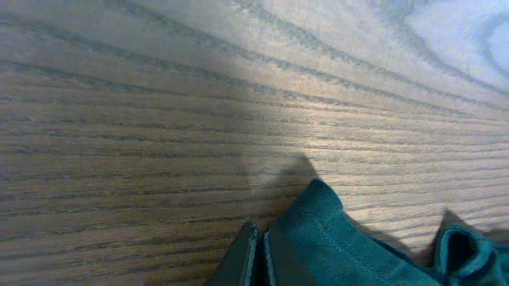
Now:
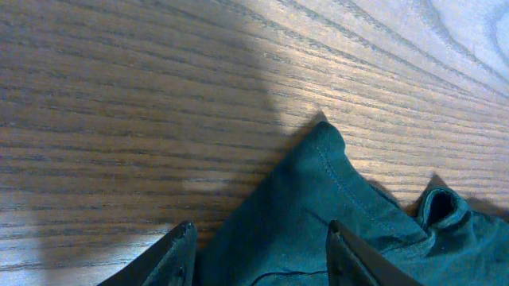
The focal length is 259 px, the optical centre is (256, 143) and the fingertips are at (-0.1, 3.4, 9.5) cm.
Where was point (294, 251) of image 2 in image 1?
out of view
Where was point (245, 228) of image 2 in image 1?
out of view
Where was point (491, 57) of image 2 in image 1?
[488, 74]
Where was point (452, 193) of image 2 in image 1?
[470, 233]
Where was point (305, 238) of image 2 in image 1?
out of view
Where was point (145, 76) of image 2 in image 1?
[101, 162]
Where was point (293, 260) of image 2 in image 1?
out of view
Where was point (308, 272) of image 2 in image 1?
out of view
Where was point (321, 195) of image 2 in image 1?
[318, 263]
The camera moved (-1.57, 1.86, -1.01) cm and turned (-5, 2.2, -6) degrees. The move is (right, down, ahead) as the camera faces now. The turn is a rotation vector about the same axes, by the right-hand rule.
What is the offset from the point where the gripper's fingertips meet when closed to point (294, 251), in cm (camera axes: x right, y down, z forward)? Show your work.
Match in image 1: out of view, so can't triangulate
Estimated depth ≈ 11.5 cm
Right of the camera = (x − centre x) × depth / focal length = (294 − 256) × 11.5 / 259 = 1.7 cm
Down from the camera = (y − centre y) × depth / focal length = (251 − 143) × 11.5 / 259 = 4.8 cm
From the fingertips = (right, down, depth) − fingertips = (1.7, 4.8, 11.5) − (-0.1, 3.4, 9.5) = (1.8, 1.4, 2.0) cm
Between the fingers? no
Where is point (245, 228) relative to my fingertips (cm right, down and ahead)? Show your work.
Match in image 1: out of view, so can't triangulate
Estimated depth ≈ 11.1 cm
Right of the camera = (x − centre x) × depth / focal length = (245 − 256) × 11.1 / 259 = -0.5 cm
Down from the camera = (y − centre y) × depth / focal length = (228 − 143) × 11.1 / 259 = 3.6 cm
From the fingertips = (right, down, depth) − fingertips = (-0.5, 3.6, 11.1) − (-0.1, 3.4, 9.5) = (-0.4, 0.2, 1.6) cm
Between the fingers? maybe
